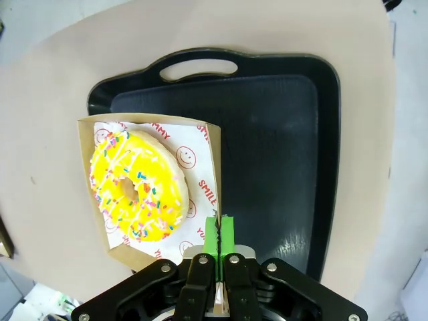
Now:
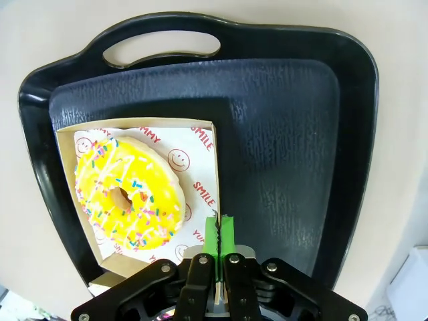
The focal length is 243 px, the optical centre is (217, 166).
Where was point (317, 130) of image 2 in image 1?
[304, 123]
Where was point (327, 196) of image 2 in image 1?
[316, 172]
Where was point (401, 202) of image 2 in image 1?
[378, 179]
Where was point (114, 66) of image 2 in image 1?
[166, 81]
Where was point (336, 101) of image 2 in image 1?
[317, 102]
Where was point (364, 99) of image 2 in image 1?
[333, 99]
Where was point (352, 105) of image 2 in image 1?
[326, 104]
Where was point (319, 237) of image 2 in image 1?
[314, 206]
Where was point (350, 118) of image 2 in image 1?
[326, 113]
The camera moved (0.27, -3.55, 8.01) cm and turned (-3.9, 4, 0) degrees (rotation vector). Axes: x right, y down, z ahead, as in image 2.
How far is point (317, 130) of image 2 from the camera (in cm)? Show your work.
Same point in image 1: (304, 123)
Lens distortion: too large to triangulate
Depth by eye ≈ 16.4 cm
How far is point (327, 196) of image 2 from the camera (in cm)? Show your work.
Same point in image 1: (316, 172)
Lens distortion: too large to triangulate
Depth by eye ≈ 18.4 cm
